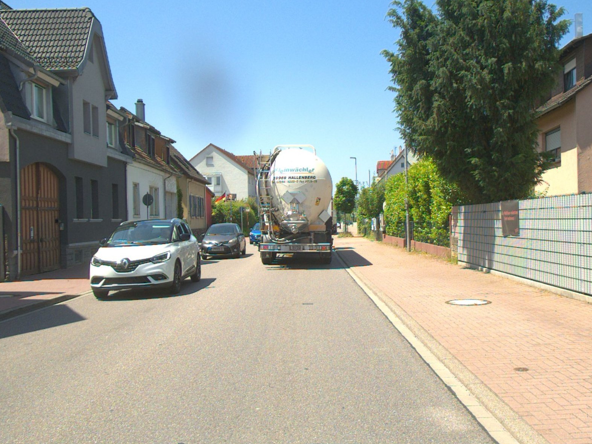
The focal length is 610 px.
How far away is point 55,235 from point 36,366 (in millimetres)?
15976

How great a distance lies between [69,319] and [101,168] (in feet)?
53.9

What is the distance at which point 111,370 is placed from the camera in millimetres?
6391

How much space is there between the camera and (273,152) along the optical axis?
19.7 m

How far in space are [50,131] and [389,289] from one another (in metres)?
13.0

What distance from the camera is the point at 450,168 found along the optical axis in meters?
15.6

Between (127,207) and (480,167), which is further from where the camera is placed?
(127,207)

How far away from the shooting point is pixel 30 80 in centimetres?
1921

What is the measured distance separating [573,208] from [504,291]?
6.73ft

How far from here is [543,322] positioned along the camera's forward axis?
27.3ft

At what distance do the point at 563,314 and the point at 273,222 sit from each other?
1200 cm

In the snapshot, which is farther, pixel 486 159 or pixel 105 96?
pixel 105 96

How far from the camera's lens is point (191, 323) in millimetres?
9218

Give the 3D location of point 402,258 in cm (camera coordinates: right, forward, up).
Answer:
(390, 2219, -129)

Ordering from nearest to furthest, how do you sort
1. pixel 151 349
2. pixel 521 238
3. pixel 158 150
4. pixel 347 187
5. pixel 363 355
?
pixel 363 355
pixel 151 349
pixel 521 238
pixel 158 150
pixel 347 187

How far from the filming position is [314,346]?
24.8 feet

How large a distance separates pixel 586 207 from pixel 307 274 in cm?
894

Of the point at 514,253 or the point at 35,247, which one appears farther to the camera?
the point at 35,247

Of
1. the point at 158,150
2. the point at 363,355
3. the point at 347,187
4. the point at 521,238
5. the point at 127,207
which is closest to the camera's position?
the point at 363,355

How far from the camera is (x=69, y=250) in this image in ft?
73.1

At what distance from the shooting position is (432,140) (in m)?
15.5

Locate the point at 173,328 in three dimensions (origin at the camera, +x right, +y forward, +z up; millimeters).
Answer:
(-1759, 8833, -1458)

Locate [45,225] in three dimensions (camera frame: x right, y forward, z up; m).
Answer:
(-8.43, 20.91, -0.11)
